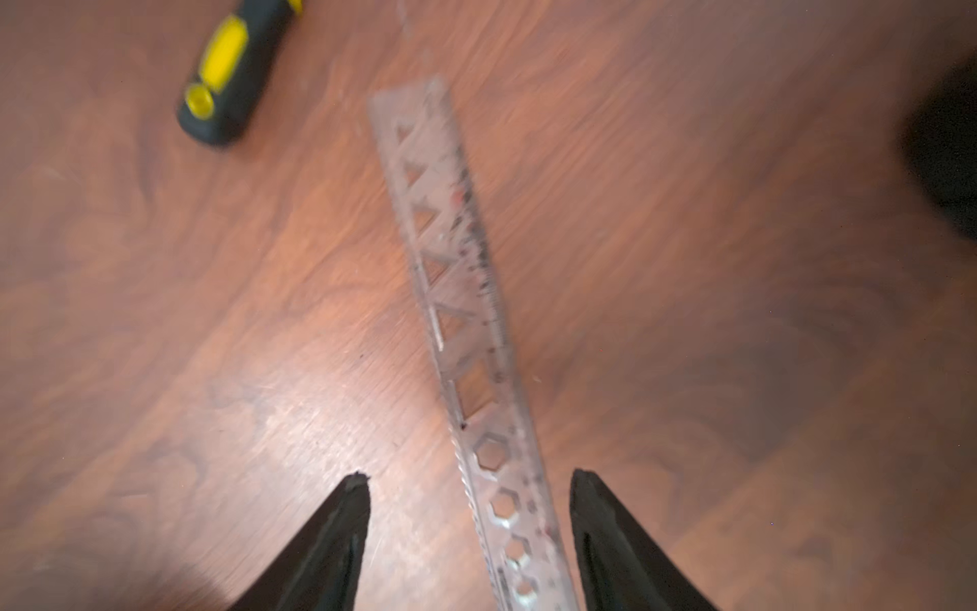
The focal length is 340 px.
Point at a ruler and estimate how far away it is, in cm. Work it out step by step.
Pixel: (412, 117)
Endpoints: (434, 362), (510, 343)
Apparent span = √((510 - 434)² + (362 - 343)²) = 78 px
True span ≈ 3.0 cm
Distance = focal length · true span / apparent span = 340 · 3.0 / 78 = 13.1 cm
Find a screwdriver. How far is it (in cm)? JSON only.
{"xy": [222, 94], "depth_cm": 12.0}
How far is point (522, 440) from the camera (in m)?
0.135
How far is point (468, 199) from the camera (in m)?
0.129
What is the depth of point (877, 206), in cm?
12.7
